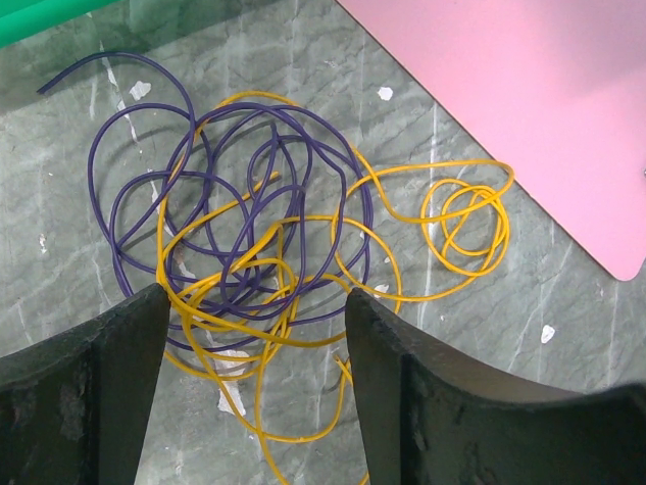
Prompt: Forward gap along the gripper's axis between gripper tips and the pink board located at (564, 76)? Roughly is fine. Use a full sentence.
Response: Only counting the approach direction, the pink board is forward of the fingertip plane by 5 in.

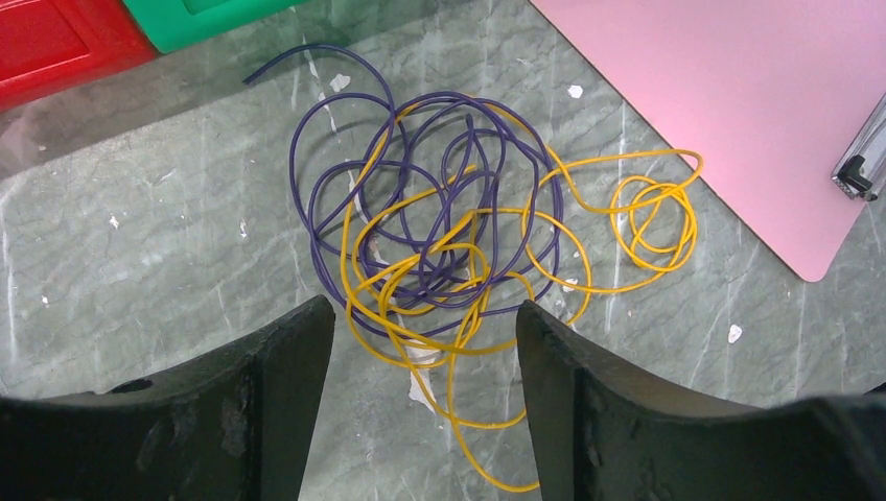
Prompt: Forward gap along the gripper's axis between gripper tips and the pink board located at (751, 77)? Roughly is fine. Use a full sentence.
Response: Only counting the approach direction, the pink board is forward of the fingertip plane by 6 in.

